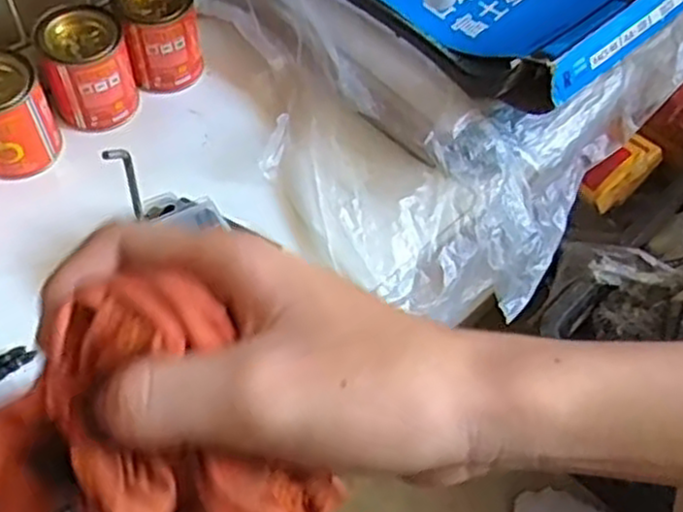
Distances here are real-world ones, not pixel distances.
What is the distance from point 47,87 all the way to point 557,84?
34.0cm

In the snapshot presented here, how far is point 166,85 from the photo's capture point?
0.56 m

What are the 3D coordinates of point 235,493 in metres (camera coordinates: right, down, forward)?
(-0.030, 0.067, 0.220)

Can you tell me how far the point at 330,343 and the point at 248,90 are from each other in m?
0.39

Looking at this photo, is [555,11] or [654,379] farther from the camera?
[555,11]

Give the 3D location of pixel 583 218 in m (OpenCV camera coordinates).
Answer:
(0.287, -0.044, 0.882)

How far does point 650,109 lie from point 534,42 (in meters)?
0.16

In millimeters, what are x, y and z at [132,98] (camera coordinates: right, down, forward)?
(-150, -114, 554)

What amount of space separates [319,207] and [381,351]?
30.6 cm

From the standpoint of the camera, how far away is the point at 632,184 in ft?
2.59

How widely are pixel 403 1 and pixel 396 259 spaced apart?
0.20 meters

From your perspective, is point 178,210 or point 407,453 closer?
point 407,453

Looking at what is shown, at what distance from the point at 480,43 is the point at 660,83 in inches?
6.89

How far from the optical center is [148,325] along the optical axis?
0.21 meters

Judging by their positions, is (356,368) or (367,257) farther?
(367,257)

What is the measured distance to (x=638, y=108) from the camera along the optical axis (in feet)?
1.99

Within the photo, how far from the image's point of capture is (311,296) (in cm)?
22.2

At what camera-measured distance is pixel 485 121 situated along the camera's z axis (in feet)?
1.73

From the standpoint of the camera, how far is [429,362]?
0.22 meters

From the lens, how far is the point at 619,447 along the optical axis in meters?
0.23

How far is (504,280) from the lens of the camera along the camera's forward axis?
519 mm

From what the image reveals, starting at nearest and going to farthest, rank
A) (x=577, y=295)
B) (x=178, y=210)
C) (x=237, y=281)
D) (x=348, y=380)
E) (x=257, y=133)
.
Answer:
(x=348, y=380), (x=237, y=281), (x=178, y=210), (x=257, y=133), (x=577, y=295)

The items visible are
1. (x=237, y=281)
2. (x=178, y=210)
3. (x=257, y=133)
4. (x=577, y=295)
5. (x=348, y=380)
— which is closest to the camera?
(x=348, y=380)
